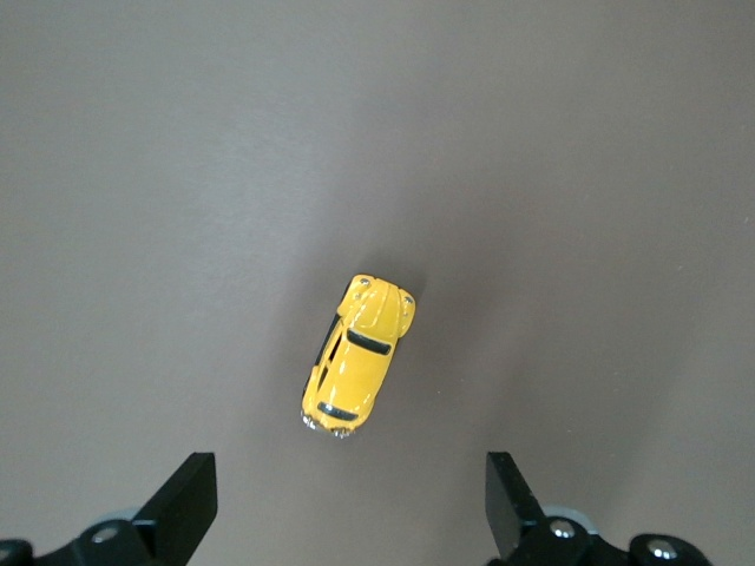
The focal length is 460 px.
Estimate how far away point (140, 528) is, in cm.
11.3
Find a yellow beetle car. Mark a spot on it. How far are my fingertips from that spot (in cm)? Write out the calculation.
Where the fingertips would meet: at (352, 460), depth ≈ 16.4 cm
Yellow beetle car: at (373, 318), depth ≈ 28.5 cm
Forward = object depth − fingertip depth = 28.5 − 16.4 = 12.1 cm
Right of the fingertips ≈ 0.5 cm
Down from the fingertips ≈ -4.3 cm
Straight-line distance = √(forward² + right² + down²) = √(12.1² + 0.5² + (-4.3)²) = 12.9 cm
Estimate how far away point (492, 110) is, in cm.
30.1
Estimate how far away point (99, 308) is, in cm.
29.1
